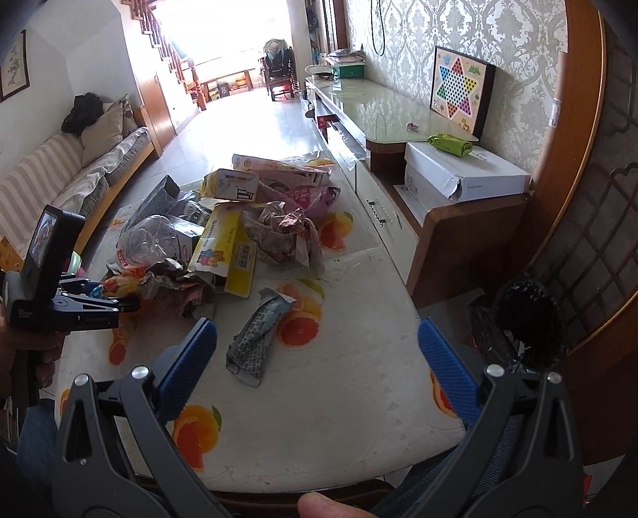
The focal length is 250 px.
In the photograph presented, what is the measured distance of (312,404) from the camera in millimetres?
179

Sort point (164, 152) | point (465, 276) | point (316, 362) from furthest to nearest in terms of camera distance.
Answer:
1. point (164, 152)
2. point (465, 276)
3. point (316, 362)

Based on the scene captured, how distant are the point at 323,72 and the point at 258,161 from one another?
1660 mm

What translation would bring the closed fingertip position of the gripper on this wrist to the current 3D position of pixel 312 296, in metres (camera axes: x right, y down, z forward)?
(-0.006, 0.012, 0.125)

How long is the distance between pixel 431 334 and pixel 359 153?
81.9 centimetres

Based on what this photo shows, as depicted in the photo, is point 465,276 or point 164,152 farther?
point 164,152

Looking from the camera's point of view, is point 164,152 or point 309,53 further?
point 309,53

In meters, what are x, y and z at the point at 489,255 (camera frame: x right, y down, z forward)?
(0.481, 0.015, 0.561)

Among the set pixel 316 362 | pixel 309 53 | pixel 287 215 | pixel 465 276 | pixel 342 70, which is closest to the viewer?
pixel 316 362

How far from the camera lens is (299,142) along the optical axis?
160.5cm

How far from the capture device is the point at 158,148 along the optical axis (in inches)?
74.77

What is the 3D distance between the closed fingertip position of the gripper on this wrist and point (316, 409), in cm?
10.9

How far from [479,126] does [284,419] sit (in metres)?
0.90

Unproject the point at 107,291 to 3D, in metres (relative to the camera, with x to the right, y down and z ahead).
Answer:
(-0.238, 0.048, 0.200)

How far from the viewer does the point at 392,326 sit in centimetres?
22.0

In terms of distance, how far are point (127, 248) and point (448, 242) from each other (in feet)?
1.85

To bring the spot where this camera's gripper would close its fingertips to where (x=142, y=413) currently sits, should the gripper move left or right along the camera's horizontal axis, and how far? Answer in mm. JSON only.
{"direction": "left", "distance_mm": 49}

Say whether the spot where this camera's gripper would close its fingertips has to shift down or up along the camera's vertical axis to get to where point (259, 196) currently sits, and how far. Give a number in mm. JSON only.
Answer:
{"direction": "up", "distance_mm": 107}

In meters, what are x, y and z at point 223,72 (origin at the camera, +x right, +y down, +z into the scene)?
(-1.760, -3.321, 3.452)

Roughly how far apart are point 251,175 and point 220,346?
0.20 m

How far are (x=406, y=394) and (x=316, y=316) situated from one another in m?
0.12

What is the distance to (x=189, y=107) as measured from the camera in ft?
9.13

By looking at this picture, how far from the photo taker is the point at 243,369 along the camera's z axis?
20.0 centimetres

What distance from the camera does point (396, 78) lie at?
1035mm

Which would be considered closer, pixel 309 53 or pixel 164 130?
pixel 164 130

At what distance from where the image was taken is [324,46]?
2052mm

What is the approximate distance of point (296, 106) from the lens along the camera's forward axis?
2346 mm
